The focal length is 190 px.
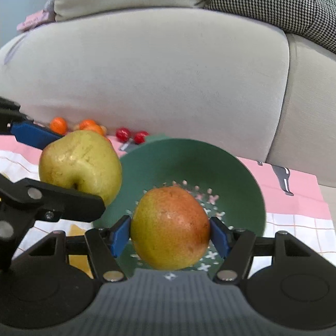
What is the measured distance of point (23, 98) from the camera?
43.3 centimetres

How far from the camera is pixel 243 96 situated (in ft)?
1.06

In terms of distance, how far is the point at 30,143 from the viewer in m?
0.12

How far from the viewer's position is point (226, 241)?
9.8cm

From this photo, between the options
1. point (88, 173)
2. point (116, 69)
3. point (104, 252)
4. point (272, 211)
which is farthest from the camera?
point (116, 69)

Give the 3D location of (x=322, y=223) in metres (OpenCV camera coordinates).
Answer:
(0.265, 0.092, 0.244)

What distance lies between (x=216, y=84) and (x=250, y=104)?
2.95 inches

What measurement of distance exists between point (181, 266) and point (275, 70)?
360 millimetres

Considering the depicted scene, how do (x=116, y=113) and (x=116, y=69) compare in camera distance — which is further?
(x=116, y=113)

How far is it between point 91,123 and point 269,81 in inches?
14.78

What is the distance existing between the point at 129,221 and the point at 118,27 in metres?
0.39

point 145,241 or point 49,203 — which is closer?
point 49,203

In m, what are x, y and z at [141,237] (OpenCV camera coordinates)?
(-0.018, 0.046, 0.121)

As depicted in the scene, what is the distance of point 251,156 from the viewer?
37.3 centimetres

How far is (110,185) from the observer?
11.8 centimetres

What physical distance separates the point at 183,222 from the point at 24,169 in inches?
14.59

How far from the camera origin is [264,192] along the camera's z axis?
0.30 m

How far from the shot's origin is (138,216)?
127 millimetres

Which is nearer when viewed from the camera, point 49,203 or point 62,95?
point 49,203

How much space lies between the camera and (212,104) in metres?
0.34

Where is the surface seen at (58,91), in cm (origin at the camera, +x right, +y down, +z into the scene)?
(-26.8, -18.9, 39.6)

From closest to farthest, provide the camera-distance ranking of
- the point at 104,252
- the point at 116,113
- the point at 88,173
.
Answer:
1. the point at 104,252
2. the point at 88,173
3. the point at 116,113

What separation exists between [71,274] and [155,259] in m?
0.07
